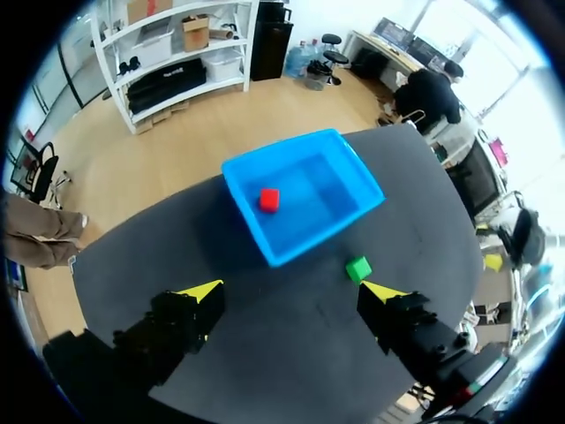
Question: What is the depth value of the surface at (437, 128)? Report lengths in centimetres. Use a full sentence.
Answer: The surface at (437, 128) has a depth from the camera of 176.7 centimetres.

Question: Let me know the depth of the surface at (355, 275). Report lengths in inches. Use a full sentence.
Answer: The distance between the lens and the surface at (355, 275) is 11.5 inches.

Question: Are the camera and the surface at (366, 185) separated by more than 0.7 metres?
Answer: No.

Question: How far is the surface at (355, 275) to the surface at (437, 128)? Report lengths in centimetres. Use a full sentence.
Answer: Measured in 3D, the distance from the surface at (355, 275) to the surface at (437, 128) is 276.4 centimetres.

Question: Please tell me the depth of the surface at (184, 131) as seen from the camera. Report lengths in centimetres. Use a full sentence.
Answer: From the lens, the surface at (184, 131) is about 114.9 centimetres away.

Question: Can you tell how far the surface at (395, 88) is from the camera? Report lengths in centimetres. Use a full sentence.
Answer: The range from the camera to the surface at (395, 88) is 198.5 centimetres.

